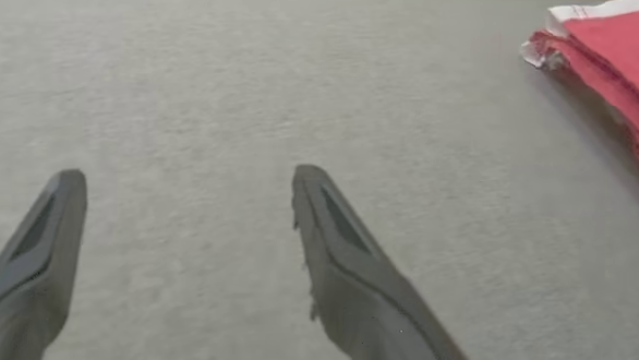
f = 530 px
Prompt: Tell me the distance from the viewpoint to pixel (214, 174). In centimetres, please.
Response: 20.0 cm.

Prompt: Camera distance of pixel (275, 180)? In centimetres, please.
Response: 20.9 cm.

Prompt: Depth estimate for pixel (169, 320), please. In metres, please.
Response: 0.155 m.

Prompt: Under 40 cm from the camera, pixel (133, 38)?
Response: Yes.

